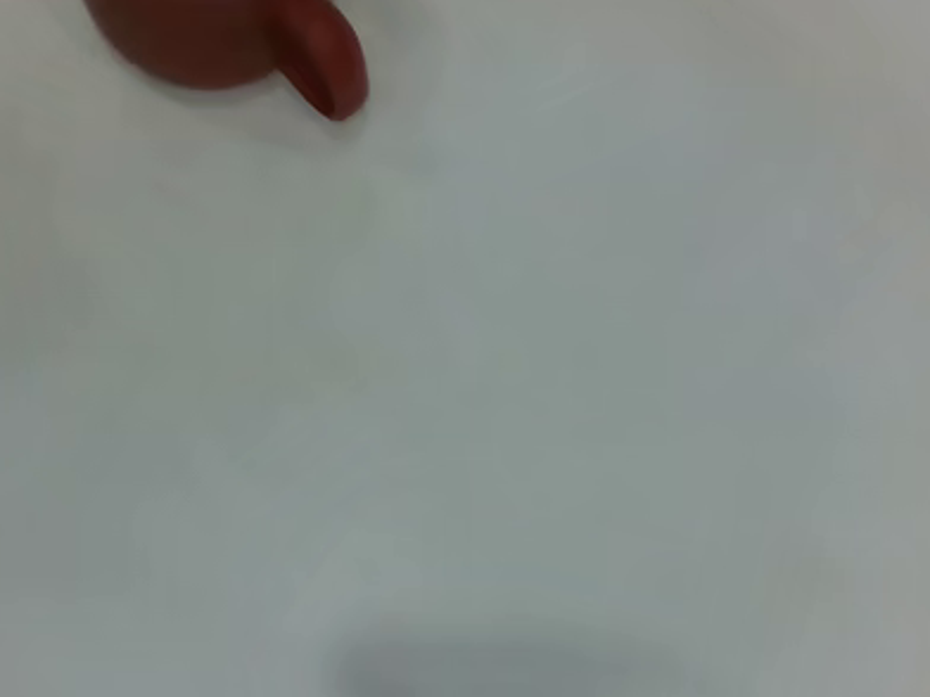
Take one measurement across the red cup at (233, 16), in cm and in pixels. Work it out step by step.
True size ≈ 9.3 cm
Edges: (93, 16), (342, 16)
Size in pixels = 342 − 93 = 249 px
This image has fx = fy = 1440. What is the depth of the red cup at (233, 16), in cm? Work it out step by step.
Depth = focal length × true size ÷ size in pixels = 1440 × 9.3 ÷ 249 = 53.8 cm
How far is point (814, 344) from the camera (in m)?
0.56
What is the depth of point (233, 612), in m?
0.54
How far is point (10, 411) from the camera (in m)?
0.54
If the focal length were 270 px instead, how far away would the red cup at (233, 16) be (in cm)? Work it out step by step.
Depth = focal length × true size ÷ size in pixels = 270 × 9.3 ÷ 249 = 10.1 cm
